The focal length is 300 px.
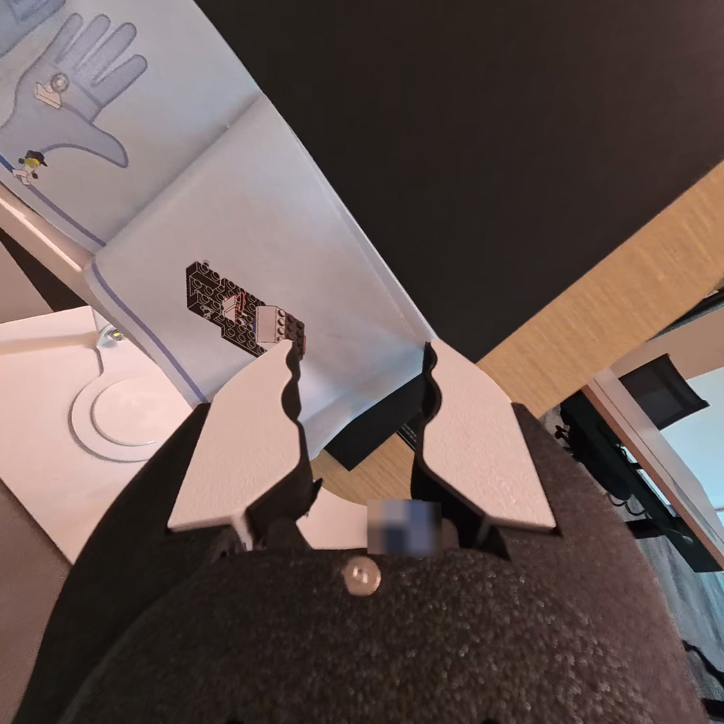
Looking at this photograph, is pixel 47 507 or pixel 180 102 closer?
pixel 180 102

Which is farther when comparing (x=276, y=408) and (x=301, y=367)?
(x=301, y=367)

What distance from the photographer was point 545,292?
0.425ft

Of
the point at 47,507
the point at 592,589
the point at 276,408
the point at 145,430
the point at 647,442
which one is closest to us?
the point at 592,589

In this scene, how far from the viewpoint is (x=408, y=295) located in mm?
134

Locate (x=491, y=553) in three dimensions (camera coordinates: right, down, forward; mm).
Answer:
(27, 39, 62)

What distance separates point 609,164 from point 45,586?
1.219ft

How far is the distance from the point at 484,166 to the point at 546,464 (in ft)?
0.36

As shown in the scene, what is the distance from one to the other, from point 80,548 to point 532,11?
0.36m

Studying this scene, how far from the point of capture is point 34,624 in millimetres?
181

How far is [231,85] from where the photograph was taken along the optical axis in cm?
11.7

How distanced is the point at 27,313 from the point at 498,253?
0.36 metres

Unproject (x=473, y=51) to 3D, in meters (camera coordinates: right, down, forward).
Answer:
(0.040, -0.111, 0.109)

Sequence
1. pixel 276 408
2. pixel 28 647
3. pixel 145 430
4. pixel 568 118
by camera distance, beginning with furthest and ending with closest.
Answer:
pixel 145 430 > pixel 28 647 > pixel 568 118 > pixel 276 408

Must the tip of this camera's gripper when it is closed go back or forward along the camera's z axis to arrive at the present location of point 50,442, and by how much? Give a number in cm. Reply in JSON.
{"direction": "forward", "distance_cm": 7.8}

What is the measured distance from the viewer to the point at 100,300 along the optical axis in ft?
0.43

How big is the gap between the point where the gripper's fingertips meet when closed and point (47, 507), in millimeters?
246

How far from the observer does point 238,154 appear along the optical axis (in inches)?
4.64

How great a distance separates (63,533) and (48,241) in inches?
7.69

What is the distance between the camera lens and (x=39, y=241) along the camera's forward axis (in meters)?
0.13

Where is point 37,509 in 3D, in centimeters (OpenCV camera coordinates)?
(-21.6, 9.8, 20.2)

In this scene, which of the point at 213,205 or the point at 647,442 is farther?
the point at 647,442

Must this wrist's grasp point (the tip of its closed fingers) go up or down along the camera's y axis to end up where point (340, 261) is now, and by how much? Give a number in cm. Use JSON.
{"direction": "up", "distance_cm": 3.4}

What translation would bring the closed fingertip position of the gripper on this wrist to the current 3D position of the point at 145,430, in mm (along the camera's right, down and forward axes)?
(-182, 66, 112)

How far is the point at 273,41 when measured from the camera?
113 millimetres

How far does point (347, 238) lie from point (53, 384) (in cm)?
27.3

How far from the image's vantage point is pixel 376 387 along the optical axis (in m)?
0.14
